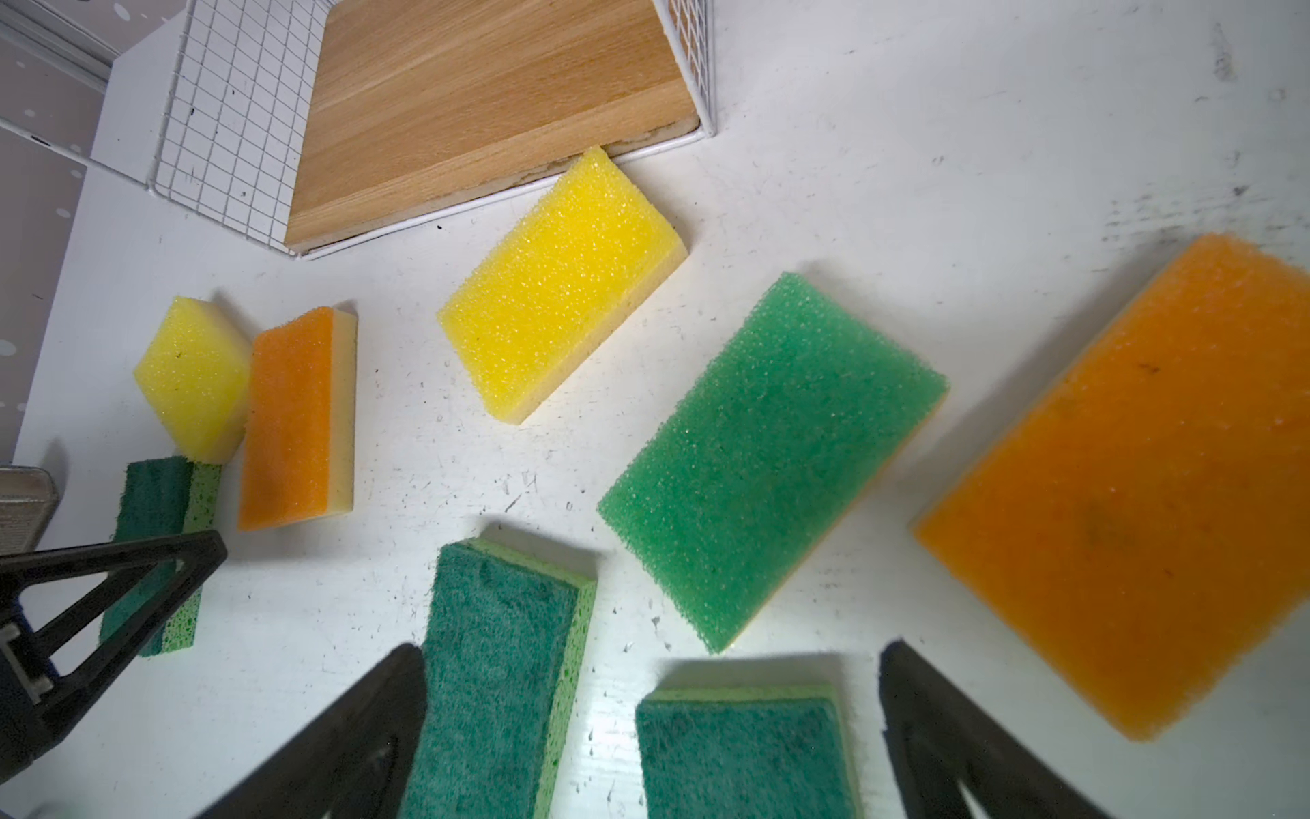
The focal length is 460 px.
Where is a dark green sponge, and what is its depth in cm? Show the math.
Pixel: (744, 752)
Endpoints: (641, 756), (844, 752)
Span in the image = sqrt((844 - 641)^2 + (756 - 752)^2) = 203 px
True span ≈ 6.8 cm
Distance = focal length * true span / span in the image = 460 * 6.8 / 203 = 15.4 cm
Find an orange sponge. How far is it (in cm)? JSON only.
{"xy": [1126, 527], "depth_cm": 12.5}
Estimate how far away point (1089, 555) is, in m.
0.127
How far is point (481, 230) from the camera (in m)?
0.267
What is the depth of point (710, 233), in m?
0.211
